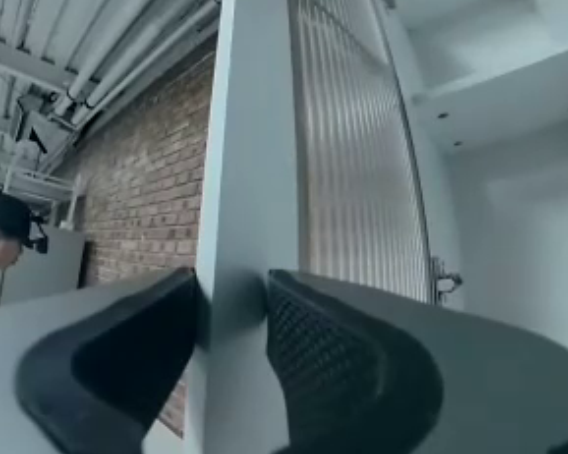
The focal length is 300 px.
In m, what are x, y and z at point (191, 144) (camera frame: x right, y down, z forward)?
(-0.408, -0.354, 1.236)

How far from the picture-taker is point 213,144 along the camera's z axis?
0.115 metres

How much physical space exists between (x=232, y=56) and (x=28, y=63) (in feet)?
9.599

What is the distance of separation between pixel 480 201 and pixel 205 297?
0.531 m

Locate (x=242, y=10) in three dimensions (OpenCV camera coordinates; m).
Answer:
(-0.018, -0.104, 0.117)

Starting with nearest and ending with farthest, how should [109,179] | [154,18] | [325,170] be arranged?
[325,170]
[154,18]
[109,179]

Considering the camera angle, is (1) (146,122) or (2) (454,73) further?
(1) (146,122)

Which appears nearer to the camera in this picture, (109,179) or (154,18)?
(154,18)

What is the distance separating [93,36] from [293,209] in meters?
2.430

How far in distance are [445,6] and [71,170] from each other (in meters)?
3.572

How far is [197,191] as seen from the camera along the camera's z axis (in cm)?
114.9

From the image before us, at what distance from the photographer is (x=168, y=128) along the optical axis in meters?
1.414

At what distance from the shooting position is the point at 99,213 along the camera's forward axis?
187.2 cm

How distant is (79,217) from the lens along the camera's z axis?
218.5 centimetres

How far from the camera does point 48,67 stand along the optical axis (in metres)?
1.838

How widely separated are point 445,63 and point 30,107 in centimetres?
337.7

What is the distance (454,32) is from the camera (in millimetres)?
506

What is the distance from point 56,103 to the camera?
81.62 inches

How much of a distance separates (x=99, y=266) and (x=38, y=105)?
6.603 ft

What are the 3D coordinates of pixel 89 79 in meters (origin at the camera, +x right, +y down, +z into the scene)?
(-1.438, -1.019, 1.703)

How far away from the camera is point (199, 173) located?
1.157 meters

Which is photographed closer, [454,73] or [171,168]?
[454,73]

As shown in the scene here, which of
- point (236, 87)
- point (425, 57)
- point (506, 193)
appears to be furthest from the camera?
point (425, 57)
